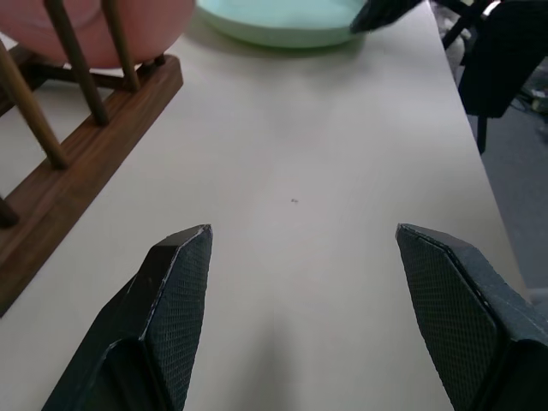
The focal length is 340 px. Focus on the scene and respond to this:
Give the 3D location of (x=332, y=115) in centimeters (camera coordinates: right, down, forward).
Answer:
(4.2, -6.5, 24.1)

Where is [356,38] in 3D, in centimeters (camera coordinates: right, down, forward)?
(8.0, -16.3, 32.4)

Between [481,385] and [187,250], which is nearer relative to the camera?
[481,385]

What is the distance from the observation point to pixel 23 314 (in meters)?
0.14

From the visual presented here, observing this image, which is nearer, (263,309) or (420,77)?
(263,309)

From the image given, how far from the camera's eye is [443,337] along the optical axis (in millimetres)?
76

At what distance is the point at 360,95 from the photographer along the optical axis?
0.26m

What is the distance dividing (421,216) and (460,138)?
0.09 m

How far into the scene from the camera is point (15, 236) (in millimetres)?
143

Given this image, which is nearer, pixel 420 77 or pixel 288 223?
pixel 288 223

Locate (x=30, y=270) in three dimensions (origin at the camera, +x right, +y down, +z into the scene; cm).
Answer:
(-10.8, 2.8, 14.7)

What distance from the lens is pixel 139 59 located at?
0.725 feet

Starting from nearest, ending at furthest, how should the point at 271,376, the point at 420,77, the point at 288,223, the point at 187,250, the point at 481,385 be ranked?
1. the point at 481,385
2. the point at 187,250
3. the point at 271,376
4. the point at 288,223
5. the point at 420,77

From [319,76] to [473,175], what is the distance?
0.456ft

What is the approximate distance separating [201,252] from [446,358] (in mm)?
66

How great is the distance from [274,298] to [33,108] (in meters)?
0.14

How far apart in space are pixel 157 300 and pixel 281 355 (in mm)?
84

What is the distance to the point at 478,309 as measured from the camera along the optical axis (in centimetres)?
6.3

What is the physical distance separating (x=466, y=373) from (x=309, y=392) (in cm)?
7.2

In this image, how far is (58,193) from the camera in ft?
0.53

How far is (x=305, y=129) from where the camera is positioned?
0.23m

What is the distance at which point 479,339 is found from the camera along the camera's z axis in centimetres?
6.3

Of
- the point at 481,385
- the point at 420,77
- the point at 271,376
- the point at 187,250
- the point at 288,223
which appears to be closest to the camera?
the point at 481,385
